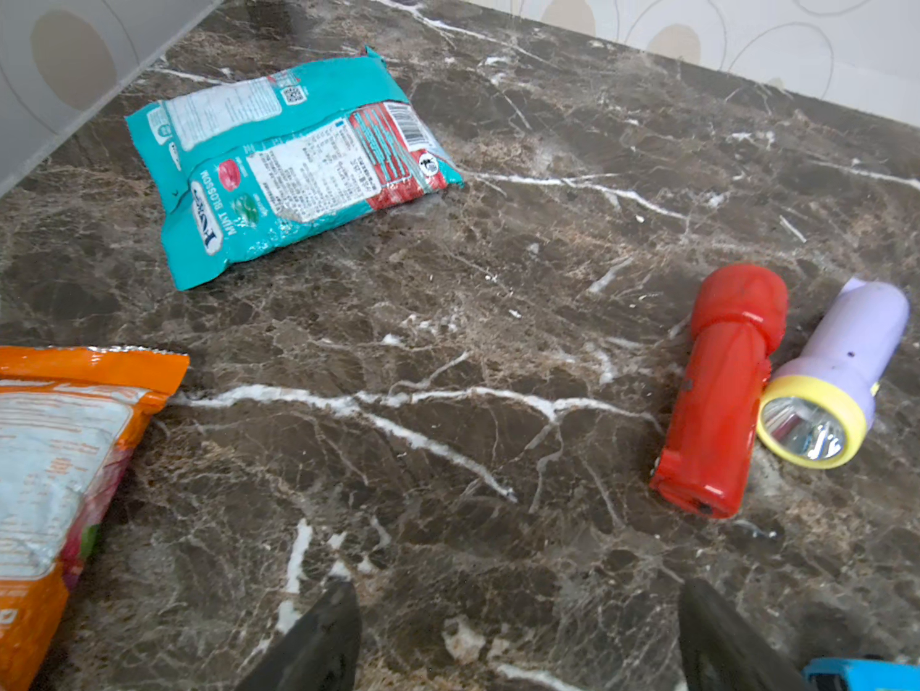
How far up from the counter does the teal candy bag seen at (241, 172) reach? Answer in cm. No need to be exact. It stands 4 cm high.
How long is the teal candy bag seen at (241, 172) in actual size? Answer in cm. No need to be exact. around 15 cm
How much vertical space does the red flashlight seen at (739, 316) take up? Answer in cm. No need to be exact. I'd say 4 cm.
